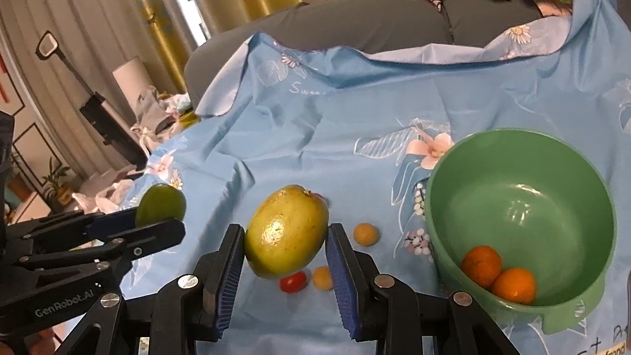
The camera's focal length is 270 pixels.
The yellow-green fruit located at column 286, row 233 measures 31 millimeters across.
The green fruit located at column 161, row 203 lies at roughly 169 millimeters from the camera.
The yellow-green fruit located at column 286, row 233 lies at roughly 105 millimeters from the camera.
